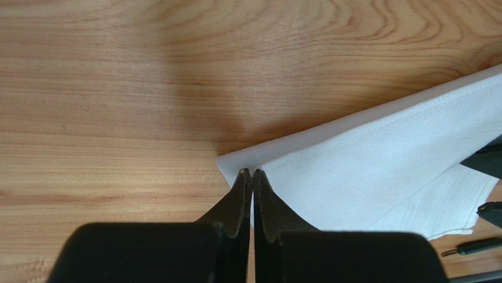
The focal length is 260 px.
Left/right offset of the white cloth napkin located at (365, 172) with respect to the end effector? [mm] 84 right
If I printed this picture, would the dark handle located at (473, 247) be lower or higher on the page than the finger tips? lower
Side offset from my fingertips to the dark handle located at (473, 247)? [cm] 31.9 right
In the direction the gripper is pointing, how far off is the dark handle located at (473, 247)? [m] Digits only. 0.040
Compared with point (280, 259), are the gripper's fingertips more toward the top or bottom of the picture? top
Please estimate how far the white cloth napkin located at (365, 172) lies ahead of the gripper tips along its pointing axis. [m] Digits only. 0.025
